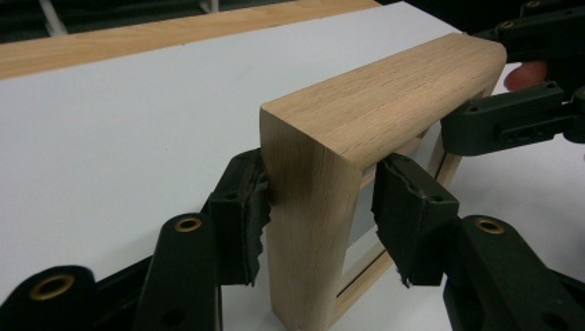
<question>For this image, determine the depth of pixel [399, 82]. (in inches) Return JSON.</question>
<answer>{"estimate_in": 3.9}</answer>
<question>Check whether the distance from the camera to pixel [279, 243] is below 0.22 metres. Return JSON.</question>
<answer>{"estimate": true}</answer>
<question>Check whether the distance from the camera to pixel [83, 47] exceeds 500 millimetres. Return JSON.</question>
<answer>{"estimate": false}</answer>
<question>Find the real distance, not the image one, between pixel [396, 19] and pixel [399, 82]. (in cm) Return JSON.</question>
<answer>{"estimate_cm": 43.1}</answer>
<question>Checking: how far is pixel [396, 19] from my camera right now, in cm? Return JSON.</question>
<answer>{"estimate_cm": 46.1}</answer>
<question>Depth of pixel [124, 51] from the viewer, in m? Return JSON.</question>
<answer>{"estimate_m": 0.326}</answer>
